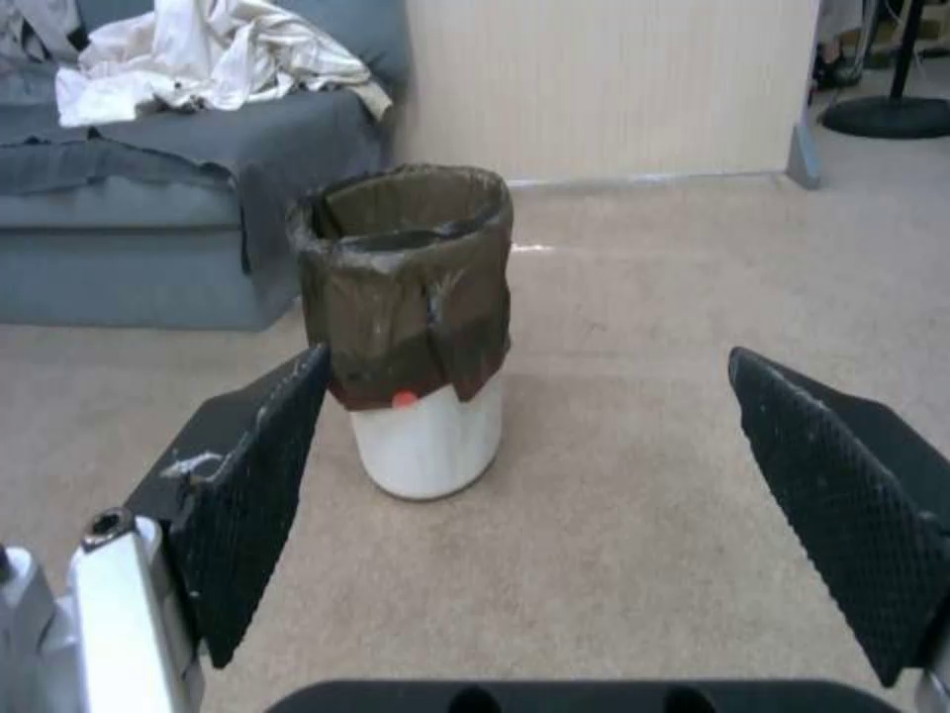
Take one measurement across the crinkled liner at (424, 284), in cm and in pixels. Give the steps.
True size ≈ 21.3 cm
Endpoints: (302, 295), (505, 277)
Size in the image = √((505 - 302)² + (295 - 277)²) = 204 px
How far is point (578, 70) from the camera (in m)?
1.350
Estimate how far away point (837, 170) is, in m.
1.333
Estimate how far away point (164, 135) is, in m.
0.858
